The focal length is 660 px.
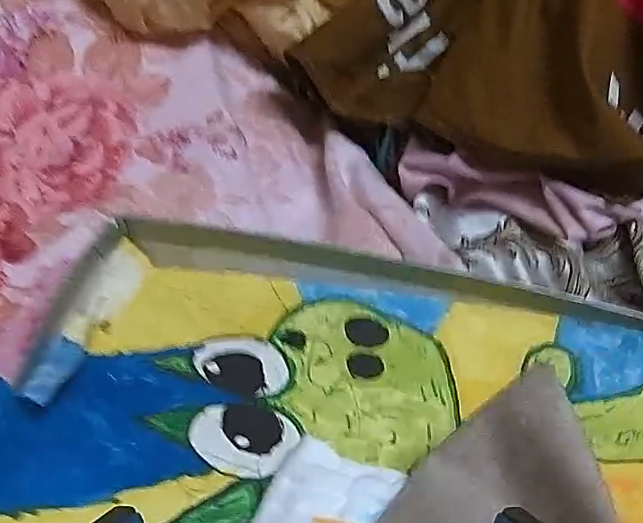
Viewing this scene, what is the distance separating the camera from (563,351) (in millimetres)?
368

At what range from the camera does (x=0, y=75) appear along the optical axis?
1.554 ft

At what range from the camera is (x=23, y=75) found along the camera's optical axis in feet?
1.587

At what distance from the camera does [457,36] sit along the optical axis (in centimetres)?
52.2

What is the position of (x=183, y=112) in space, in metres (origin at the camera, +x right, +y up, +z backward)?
(-0.111, 0.122, -0.525)

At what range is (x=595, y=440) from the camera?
33.0cm

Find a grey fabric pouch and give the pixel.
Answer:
[500, 485]

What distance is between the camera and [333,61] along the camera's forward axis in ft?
1.772

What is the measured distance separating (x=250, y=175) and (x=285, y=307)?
0.165 metres

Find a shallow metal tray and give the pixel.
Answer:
(399, 273)

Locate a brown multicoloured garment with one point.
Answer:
(562,12)

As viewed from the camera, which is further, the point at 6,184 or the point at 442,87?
the point at 442,87

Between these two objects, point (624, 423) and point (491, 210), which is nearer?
point (624, 423)

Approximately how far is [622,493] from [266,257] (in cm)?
23.6

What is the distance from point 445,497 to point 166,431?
0.442 ft

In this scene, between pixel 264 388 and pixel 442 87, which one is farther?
pixel 442 87

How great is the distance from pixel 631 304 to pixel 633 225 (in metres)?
0.065

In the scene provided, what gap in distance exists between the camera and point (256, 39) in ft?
1.929

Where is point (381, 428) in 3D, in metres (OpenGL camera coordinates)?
(0.030, -0.082, -0.322)

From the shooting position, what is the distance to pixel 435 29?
0.552m
